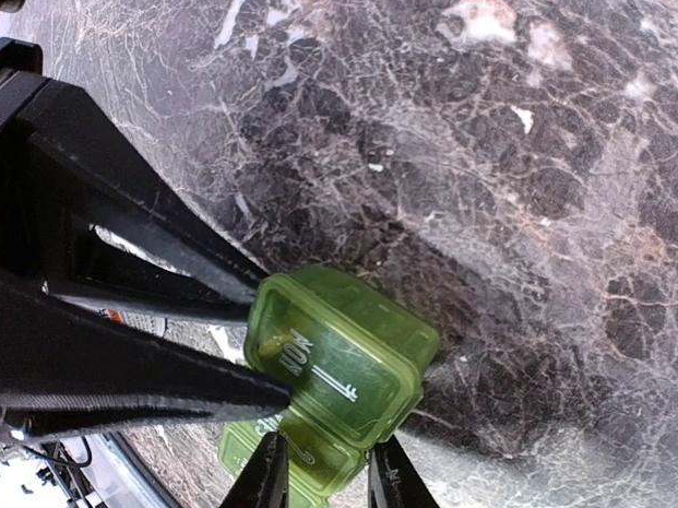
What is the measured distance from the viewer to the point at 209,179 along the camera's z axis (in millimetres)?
116

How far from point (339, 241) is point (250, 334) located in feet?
0.106

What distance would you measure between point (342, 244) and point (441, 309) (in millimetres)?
30

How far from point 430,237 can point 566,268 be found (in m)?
0.031

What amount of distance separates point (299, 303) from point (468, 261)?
38 millimetres

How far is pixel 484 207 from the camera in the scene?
75 mm

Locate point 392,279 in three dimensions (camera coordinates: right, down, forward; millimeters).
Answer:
(13, 6, 91)

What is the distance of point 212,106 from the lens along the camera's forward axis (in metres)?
0.108

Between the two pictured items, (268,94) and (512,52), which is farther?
(268,94)

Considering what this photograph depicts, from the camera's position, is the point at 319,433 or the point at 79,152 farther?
the point at 319,433

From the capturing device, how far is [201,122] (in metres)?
0.112

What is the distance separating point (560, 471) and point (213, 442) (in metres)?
0.155

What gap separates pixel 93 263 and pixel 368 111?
87 millimetres

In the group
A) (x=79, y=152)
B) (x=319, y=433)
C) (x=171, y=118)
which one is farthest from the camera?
(x=171, y=118)

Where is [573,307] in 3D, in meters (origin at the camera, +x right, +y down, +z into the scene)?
(0.050, 0.011, 0.069)

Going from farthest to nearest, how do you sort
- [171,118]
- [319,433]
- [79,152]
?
1. [171,118]
2. [319,433]
3. [79,152]

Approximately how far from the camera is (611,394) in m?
0.067

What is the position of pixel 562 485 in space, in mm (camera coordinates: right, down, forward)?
(62, 63, 77)

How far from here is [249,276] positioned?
0.086 m

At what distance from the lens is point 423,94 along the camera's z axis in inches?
2.96

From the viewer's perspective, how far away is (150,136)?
130 mm

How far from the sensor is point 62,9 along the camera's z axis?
0.530 ft

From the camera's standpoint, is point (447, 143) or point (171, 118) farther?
point (171, 118)
